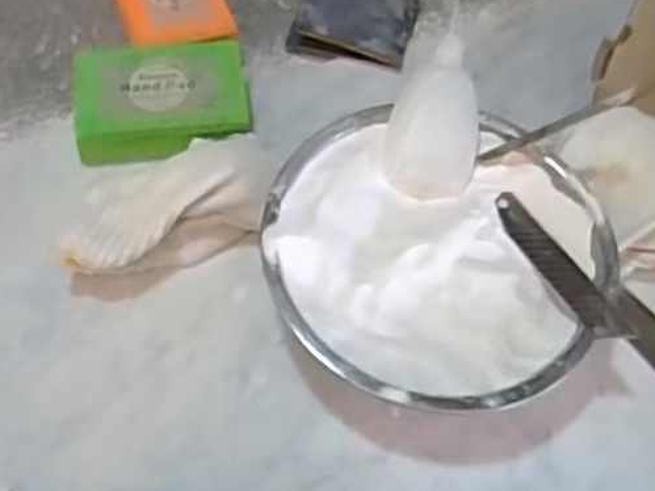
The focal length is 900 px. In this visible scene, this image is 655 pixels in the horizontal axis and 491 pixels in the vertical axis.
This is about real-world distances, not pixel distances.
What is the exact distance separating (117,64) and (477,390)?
0.861ft

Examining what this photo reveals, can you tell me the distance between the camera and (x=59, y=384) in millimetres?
429

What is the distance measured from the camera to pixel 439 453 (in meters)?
0.43

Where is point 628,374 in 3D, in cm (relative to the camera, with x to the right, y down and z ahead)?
(15.1, 6.5, 45.9)

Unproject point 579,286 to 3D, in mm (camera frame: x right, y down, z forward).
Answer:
(119, 19, 429)

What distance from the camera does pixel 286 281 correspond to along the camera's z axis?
41.5 centimetres

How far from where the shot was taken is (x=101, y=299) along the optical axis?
454mm

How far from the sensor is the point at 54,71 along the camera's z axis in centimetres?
54.0

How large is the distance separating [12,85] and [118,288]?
16.4 centimetres

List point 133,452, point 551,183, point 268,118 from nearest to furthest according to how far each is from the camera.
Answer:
point 133,452 < point 551,183 < point 268,118

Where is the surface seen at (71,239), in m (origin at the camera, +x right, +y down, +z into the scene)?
(-0.123, -0.003, 0.429)

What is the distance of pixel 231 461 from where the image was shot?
41.9 centimetres

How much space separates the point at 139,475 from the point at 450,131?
226mm

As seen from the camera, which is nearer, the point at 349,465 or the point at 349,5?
the point at 349,465

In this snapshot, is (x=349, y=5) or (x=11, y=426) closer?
(x=11, y=426)

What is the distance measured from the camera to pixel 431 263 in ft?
1.41

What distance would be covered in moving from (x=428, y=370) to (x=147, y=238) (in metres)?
0.15

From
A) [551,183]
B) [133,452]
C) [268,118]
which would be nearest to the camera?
[133,452]

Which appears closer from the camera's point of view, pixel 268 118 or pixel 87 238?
pixel 87 238

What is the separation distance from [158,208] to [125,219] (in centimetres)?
1.7

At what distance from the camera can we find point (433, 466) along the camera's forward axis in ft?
1.40

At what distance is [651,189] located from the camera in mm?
473

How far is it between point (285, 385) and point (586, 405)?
0.486 ft
